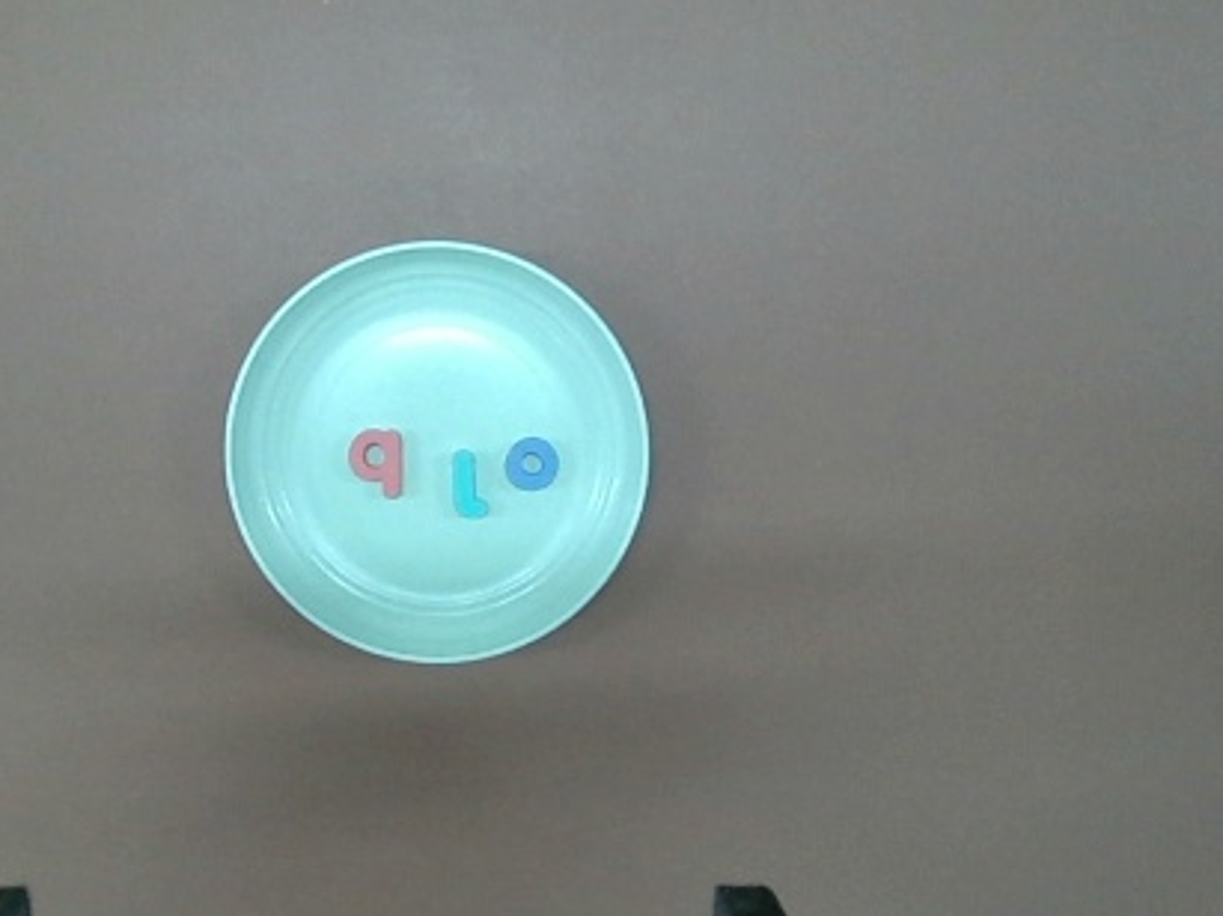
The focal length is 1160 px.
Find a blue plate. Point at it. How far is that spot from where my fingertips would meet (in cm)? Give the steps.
Where the fingertips would meet: at (377, 912), depth ≈ 16.4 cm
Blue plate: at (435, 447), depth ≈ 55.4 cm
Forward = object depth − fingertip depth = 55.4 − 16.4 = 39.0 cm
Right of the fingertips ≈ 0.4 cm
Down from the fingertips ≈ -7.6 cm
Total distance = √(forward² + right² + down²) = √(39.0² + 0.4² + (-7.6)²) = 39.7 cm
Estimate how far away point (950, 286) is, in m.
0.546
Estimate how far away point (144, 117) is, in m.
0.542
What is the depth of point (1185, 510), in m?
0.557
